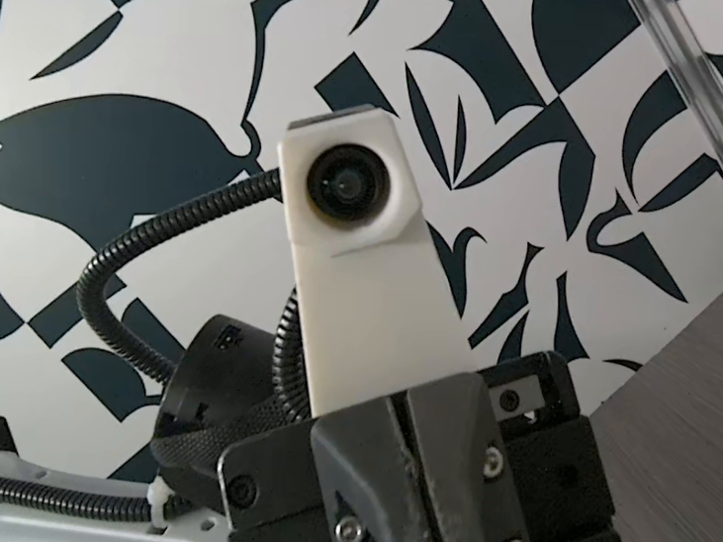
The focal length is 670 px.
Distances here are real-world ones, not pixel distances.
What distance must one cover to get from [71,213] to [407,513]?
678mm

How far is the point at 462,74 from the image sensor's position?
2.394ft

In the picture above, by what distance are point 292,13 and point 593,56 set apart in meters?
0.34

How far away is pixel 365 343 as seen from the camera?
0.17 metres

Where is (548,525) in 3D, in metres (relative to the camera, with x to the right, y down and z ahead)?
(0.053, 0.066, 0.183)

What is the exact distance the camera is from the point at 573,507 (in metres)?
0.18

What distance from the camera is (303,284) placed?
178mm

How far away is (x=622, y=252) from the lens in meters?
0.79

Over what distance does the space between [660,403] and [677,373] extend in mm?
39

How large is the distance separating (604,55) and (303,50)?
34.8 cm

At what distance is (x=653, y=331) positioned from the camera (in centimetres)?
81.5

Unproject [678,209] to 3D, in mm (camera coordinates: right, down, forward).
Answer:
(404, -72, 784)

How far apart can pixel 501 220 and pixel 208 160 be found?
0.33m

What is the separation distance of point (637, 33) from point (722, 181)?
0.21m

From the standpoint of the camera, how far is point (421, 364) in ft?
0.56

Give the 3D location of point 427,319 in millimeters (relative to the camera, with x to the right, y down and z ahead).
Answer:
(18, 12, 174)

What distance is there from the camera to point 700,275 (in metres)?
0.80

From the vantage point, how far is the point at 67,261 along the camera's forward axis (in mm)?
738
